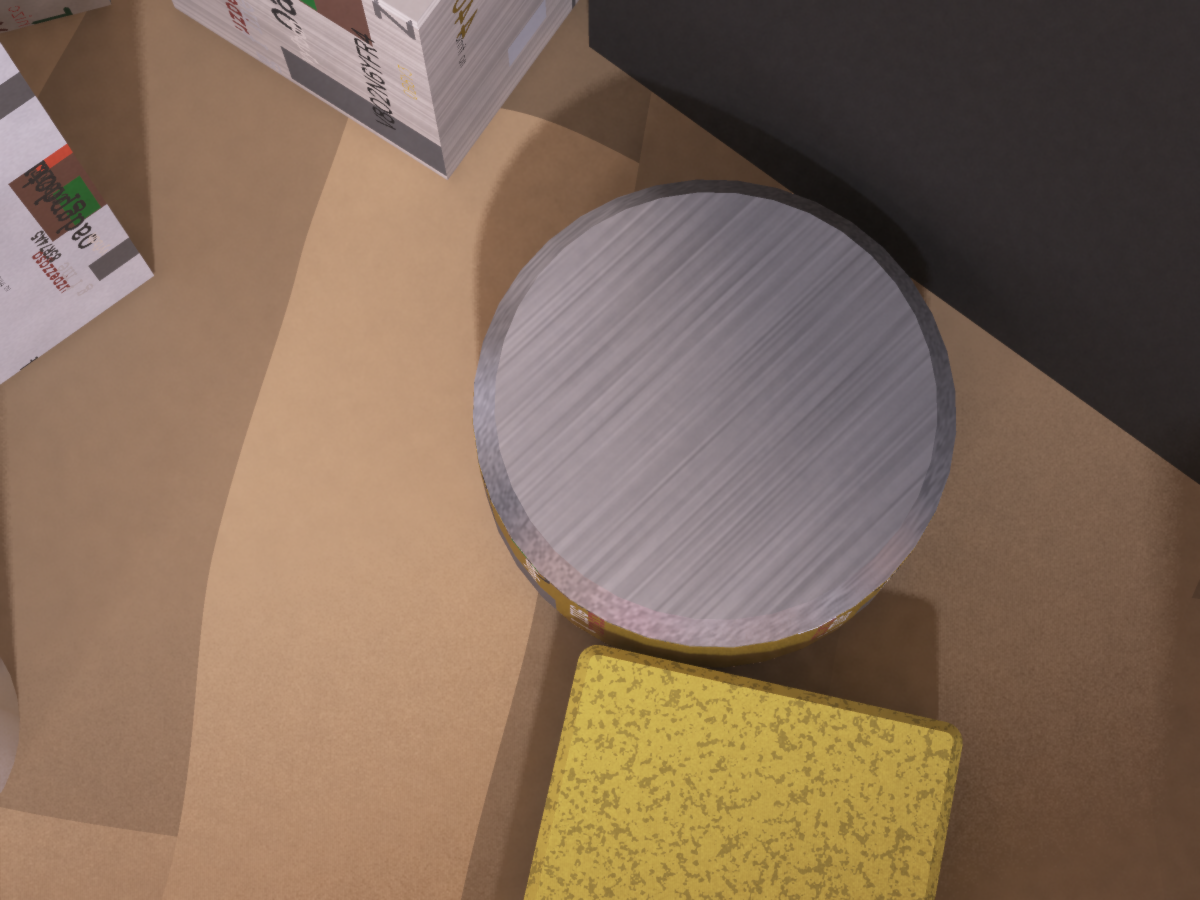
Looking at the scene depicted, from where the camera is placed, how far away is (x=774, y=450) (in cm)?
34.7

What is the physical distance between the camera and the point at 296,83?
15.73 inches

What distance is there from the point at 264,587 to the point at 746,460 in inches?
3.78

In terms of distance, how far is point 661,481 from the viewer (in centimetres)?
34.6

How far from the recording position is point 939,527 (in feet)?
1.246

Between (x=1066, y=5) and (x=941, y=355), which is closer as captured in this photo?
(x=1066, y=5)

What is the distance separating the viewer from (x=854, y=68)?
0.332 m

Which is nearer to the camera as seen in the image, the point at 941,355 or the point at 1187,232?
the point at 1187,232

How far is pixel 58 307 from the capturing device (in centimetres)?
37.4

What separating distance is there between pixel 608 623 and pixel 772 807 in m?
0.042

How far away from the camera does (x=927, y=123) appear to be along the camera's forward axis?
0.331 metres

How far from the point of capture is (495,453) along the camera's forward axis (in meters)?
0.348

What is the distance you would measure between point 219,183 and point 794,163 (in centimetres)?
11.3

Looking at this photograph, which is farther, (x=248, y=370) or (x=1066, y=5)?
(x=248, y=370)

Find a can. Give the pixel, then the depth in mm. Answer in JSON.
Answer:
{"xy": [712, 421], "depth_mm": 348}

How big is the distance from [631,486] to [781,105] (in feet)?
0.250

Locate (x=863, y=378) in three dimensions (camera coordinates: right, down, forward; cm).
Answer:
(4.6, -1.2, 35.0)

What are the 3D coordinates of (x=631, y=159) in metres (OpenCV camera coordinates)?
(0.006, -0.057, 0.397)
